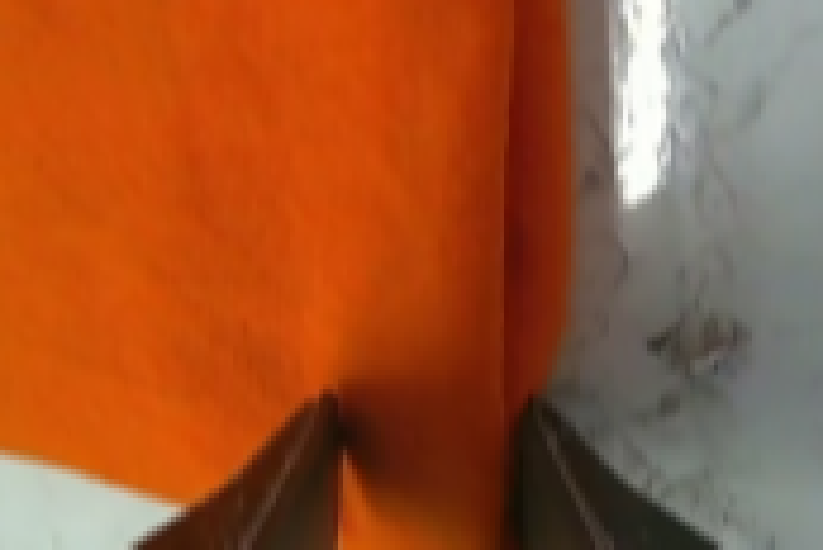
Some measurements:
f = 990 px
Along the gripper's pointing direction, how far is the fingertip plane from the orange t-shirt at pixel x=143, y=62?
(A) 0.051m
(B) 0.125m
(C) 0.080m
(A) 0.051m
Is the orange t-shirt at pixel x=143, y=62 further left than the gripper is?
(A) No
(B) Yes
(B) Yes
